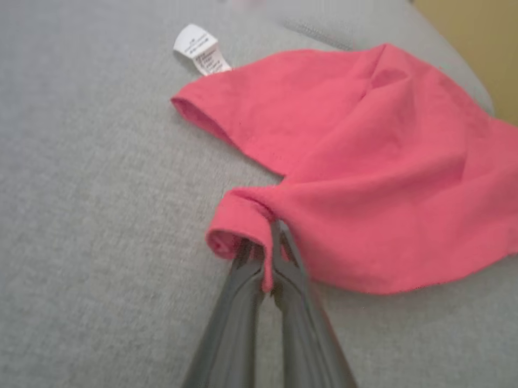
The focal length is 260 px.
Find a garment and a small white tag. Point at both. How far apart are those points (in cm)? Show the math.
Garment: pixel (421, 193), depth: about 17.3 cm
Small white tag: pixel (195, 44), depth: about 19.0 cm
Gap in the image plane: about 18.9 cm
Depth gap = 19.0 - 17.3 = 1.7 cm
Straight-line distance = sqrt(gap in the image plane^2 + depth gap^2) = sqrt(18.9^2 + 1.7^2) = 19.0 cm
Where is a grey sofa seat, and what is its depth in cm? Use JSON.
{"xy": [75, 182], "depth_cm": 12.0}
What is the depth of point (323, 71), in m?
0.225
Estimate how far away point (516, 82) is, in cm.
59.5
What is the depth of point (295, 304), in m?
0.068
